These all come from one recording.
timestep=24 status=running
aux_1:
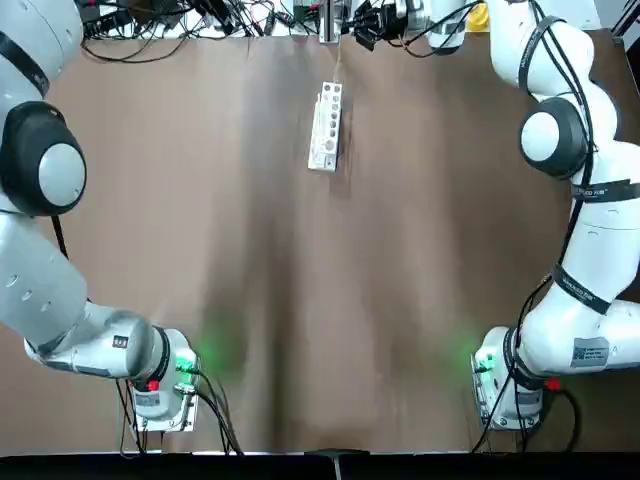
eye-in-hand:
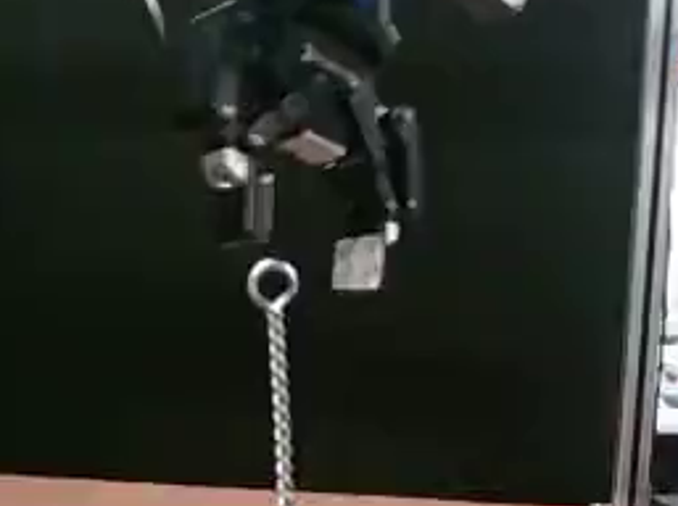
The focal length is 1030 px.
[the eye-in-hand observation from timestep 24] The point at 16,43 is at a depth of 1.36 m.
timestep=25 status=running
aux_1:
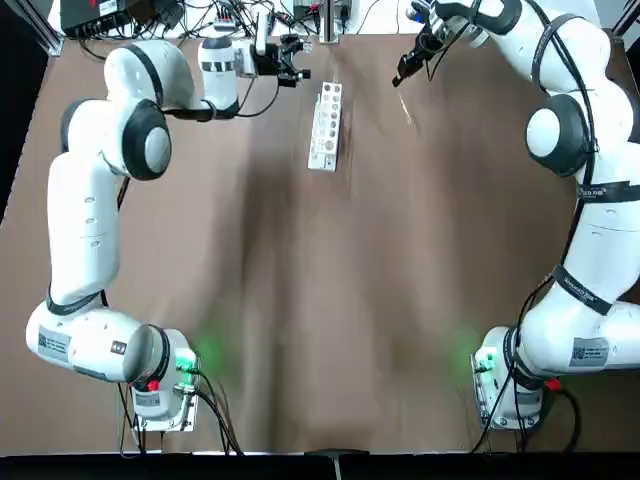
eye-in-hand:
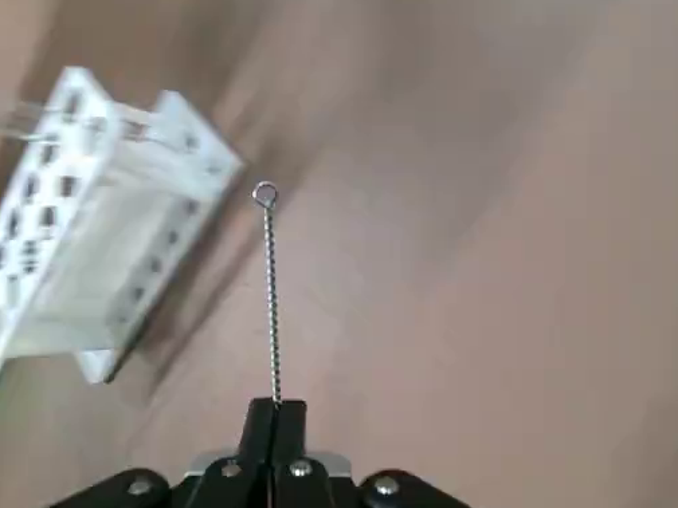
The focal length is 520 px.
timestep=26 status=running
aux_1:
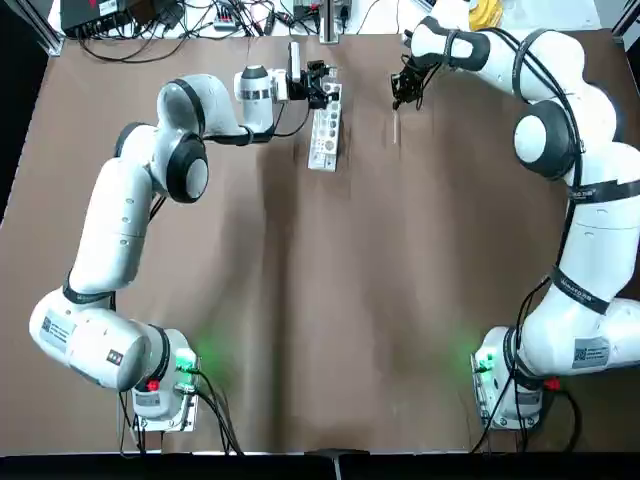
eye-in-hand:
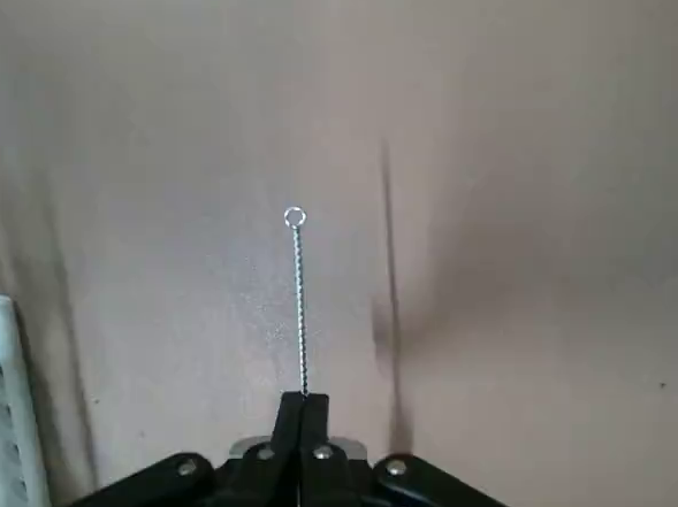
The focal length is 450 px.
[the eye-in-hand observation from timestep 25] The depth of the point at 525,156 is 0.24 m.
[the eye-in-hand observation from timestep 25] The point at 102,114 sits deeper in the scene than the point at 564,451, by 0.05 m.
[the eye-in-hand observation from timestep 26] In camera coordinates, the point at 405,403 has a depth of 0.18 m.
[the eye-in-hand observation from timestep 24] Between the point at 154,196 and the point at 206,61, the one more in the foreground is the point at 206,61.
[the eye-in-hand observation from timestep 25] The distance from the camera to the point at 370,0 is 0.30 m.
